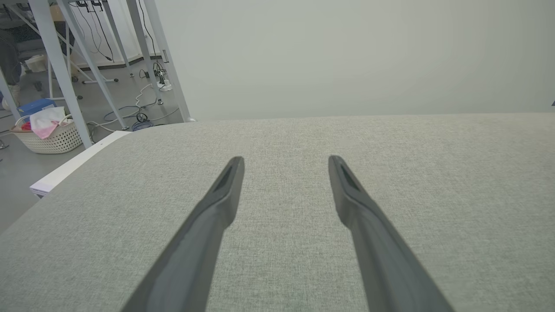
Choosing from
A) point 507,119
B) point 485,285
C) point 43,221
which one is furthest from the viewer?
point 507,119

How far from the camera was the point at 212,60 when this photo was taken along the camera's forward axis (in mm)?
585

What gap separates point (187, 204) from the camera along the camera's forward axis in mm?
234

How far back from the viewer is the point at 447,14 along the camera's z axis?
0.479 meters

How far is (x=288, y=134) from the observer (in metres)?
0.343

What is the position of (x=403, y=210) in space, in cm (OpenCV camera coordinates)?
(12.5, 6.1, 20.5)

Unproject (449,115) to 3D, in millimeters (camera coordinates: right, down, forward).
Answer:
(326, -62, 389)

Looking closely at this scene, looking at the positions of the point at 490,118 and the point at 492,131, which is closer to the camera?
the point at 492,131

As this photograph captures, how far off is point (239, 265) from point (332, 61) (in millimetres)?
542

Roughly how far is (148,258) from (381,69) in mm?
635

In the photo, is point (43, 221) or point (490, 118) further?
point (490, 118)

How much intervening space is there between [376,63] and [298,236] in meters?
0.538

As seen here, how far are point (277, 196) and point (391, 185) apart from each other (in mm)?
127

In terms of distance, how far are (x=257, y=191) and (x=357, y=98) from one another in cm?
50.1

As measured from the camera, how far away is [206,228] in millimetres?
67

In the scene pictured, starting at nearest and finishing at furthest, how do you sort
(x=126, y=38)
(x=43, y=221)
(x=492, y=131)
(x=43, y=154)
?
1. (x=43, y=221)
2. (x=492, y=131)
3. (x=43, y=154)
4. (x=126, y=38)

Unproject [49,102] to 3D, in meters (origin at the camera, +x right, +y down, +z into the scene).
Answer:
(-1.304, -0.270, 1.152)

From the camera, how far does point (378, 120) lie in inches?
14.98

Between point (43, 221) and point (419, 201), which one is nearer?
point (419, 201)

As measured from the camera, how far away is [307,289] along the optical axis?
0.158m

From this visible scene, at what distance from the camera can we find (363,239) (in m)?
0.068

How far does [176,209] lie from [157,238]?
0.035 meters

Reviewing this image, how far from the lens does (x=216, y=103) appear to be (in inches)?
26.00
